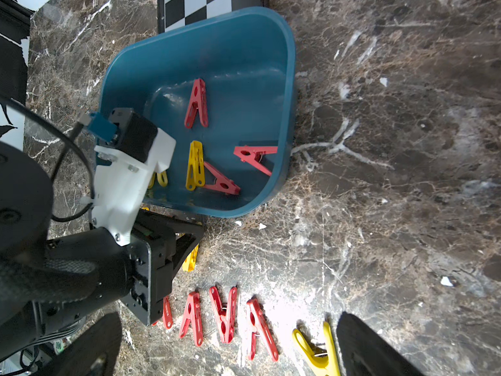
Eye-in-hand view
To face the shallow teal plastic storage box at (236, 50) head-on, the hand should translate 0.3 in right and 4.5 in up.
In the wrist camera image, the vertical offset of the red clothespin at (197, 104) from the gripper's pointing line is 2.4 in up.
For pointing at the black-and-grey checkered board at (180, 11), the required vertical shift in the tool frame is up.
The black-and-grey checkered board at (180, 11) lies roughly 12.7 in from the fingertips.
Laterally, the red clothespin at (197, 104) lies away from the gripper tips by 1.6 in left.
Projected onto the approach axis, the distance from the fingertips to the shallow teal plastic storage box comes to 8.0 in.
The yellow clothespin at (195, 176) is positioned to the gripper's left.
